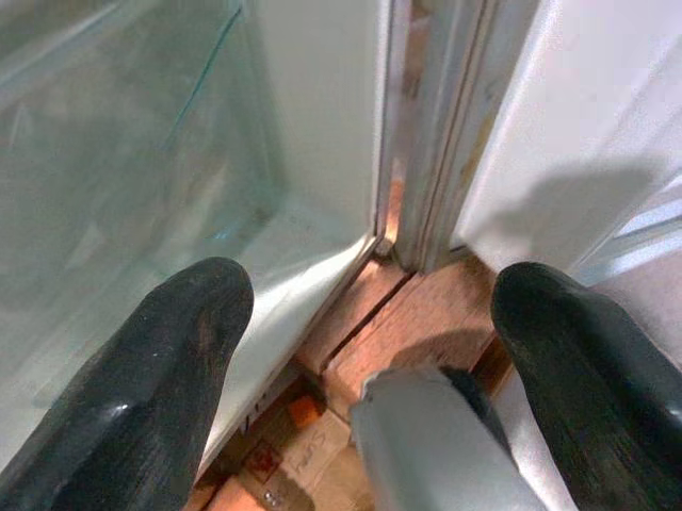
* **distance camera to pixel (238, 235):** 367mm.
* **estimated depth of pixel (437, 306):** 414mm.
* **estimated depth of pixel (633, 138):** 183mm.
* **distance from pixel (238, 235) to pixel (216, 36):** 171mm.
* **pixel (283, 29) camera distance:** 248mm.
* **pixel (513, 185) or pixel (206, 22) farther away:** Pixel (513, 185).
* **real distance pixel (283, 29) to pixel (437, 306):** 275mm.
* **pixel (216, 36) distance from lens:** 233mm.
